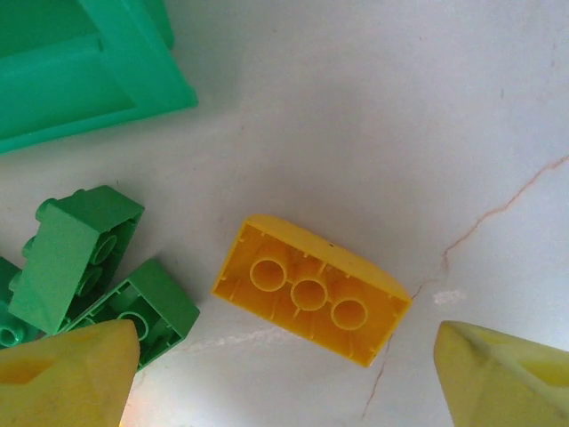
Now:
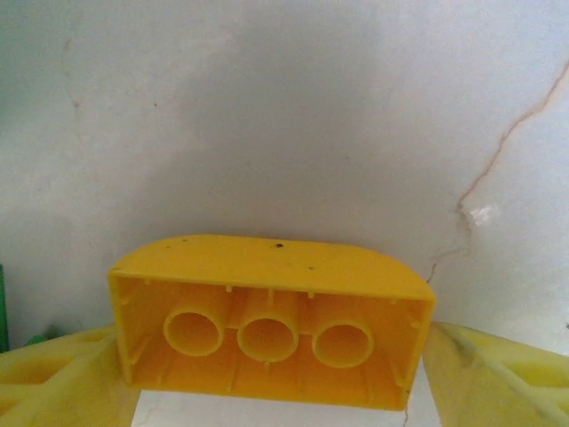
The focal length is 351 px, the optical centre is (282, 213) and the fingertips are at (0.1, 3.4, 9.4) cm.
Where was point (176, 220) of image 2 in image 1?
[270, 212]
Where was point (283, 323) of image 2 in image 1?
[322, 287]
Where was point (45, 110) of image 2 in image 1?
[222, 125]
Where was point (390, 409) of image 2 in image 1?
[360, 363]
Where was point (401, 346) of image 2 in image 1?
[381, 326]
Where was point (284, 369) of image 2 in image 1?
[304, 320]
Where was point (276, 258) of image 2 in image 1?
[331, 252]
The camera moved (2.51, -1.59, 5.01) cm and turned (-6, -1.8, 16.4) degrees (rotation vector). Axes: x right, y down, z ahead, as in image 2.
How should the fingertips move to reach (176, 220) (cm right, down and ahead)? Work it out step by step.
Match in image 1: (270, 212)
Lens distortion: small
Without the rotation = (270, 212) rotated by (6, 1.8, -16.4) degrees = (276, 177)
Disparity in x = 276 − 176 = 100 px
Pixels from centre = 276 − 282 = -6 px
Depth = (focal length × move right − pixels from centre × move ahead) / disparity = (351 × 2.51 − (-6) × 5.01) / 100 = (881.01 − (-30.06)) / 100 = 911.07 / 100 = 9.1 cm
Right of the camera = (x − centre x) × depth / focal length = (176 − 282) × 9.1 / 351 = -2.7 cm
Down from the camera = (y − centre y) × depth / focal length = (220 − 213) × 9.1 / 351 = 0.2 cm
Offset = (right, down, depth) − fingertips = (-2.7, 0.2, 9.1) − (0.1, 3.4, 9.4) = (-2.8, -3.2, -0.3) cm
Between the fingers? no
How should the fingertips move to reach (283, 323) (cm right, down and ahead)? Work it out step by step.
Match in image 1: (322, 287)
Lens distortion: small
Without the rotation = (322, 287) rotated by (6, 1.8, -16.4) degrees = (346, 234)
Disparity in y = 234 − 323 = -89 px
Pixels from centre = 234 − 213 = 21 px
Depth = (focal length × move down − pixels from centre × move ahead) / disparity = (351 × (-1.59) − 21 × 5.01) / (-89) = (-558.09 − 105.21) / (-89) = -663.3 / (-89) = 7.5 cm
Right of the camera = (x − centre x) × depth / focal length = (283 − 282) × 7.5 / 351 = 0.0 cm
Down from the camera = (y − centre y) × depth / focal length = (323 − 213) × 7.5 / 351 = 2.4 cm
Offset = (right, down, depth) − fingertips = (0.0, 2.4, 7.5) − (0.1, 3.4, 9.4) = (-0.1, -1.0, -1.9) cm
Between the fingers? maybe
